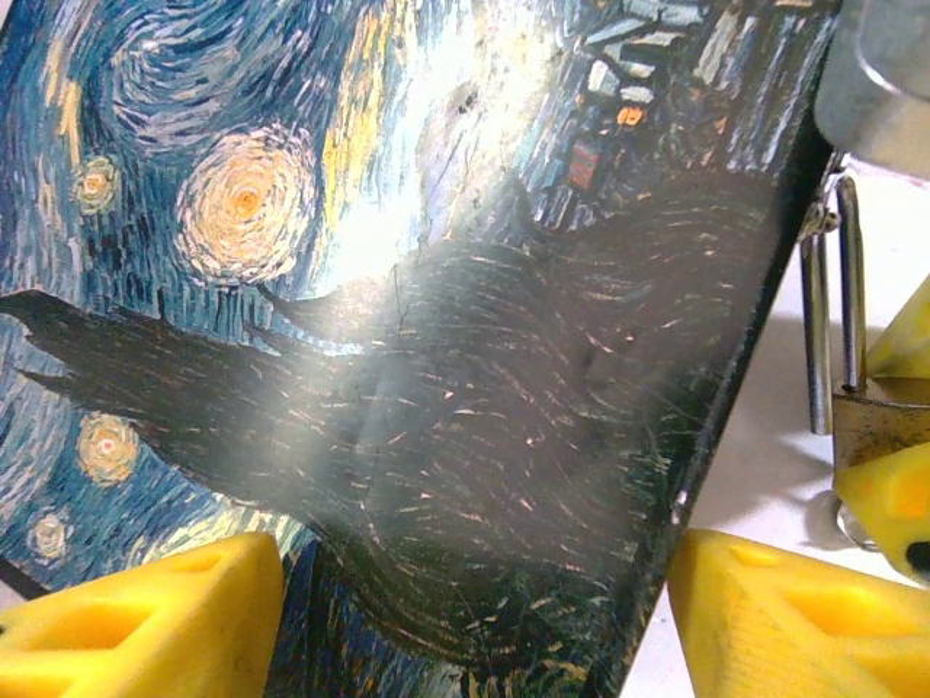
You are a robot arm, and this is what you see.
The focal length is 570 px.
the padlock located at <871, 422> along-axis offset from the fingertips: 4.2 cm.
pre-approach fingertip alignment for the box lid located at <436, 364>: Left: 0.6 cm / up: 3.1 cm.
axial distance tip to the box lid located at <436, 364>: 1.0 cm.
lateral correction for the padlock located at <871, 422>: Right.
